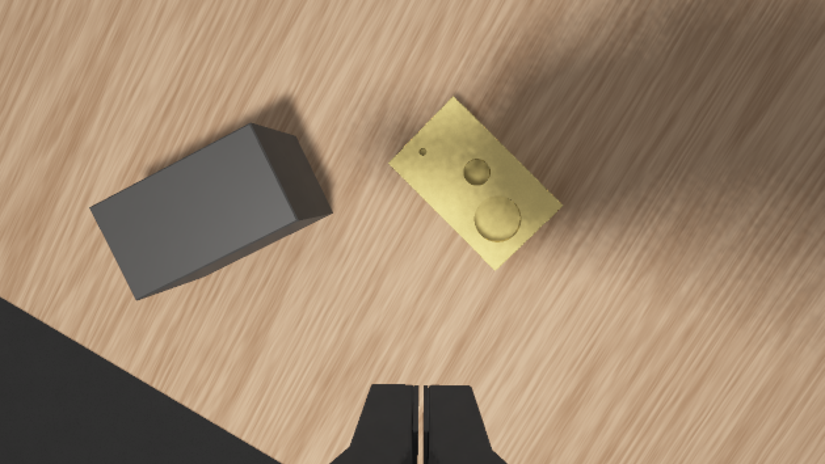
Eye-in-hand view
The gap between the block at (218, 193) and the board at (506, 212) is 4 centimeters.
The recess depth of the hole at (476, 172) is 1 centimeter.
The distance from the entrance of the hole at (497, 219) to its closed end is 1 centimeter.
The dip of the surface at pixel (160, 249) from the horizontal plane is 0 degrees.
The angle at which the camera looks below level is 83 degrees.
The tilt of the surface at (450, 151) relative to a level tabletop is 0 degrees.
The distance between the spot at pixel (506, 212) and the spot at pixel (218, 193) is 16 centimeters.
